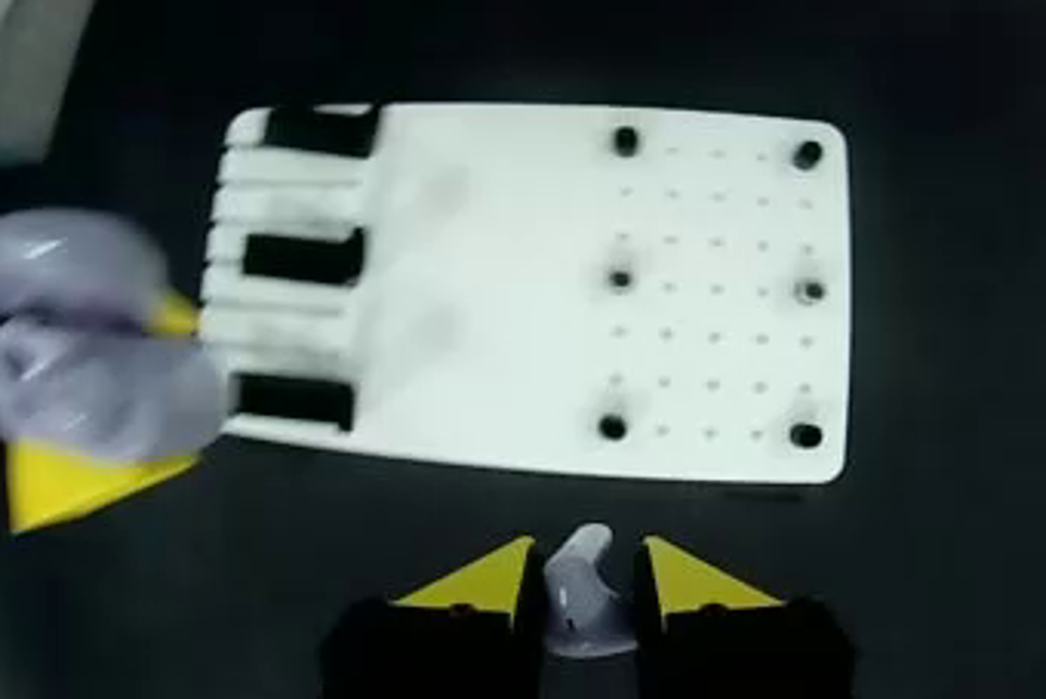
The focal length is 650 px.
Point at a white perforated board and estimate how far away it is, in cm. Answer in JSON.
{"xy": [484, 334], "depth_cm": 26.9}
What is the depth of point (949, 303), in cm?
27.7
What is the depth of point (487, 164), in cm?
27.7
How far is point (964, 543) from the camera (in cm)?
26.4
